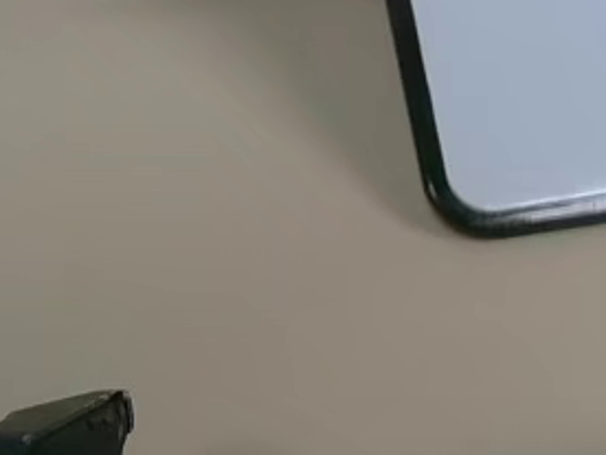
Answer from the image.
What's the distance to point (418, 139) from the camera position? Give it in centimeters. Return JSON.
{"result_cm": 16.5}
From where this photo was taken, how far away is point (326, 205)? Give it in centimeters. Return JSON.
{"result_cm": 17.6}
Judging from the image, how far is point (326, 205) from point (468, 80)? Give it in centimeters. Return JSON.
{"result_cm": 3.7}
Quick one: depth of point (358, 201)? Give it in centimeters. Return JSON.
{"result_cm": 17.6}
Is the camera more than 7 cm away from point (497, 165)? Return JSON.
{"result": true}
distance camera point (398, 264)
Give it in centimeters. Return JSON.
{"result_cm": 16.3}
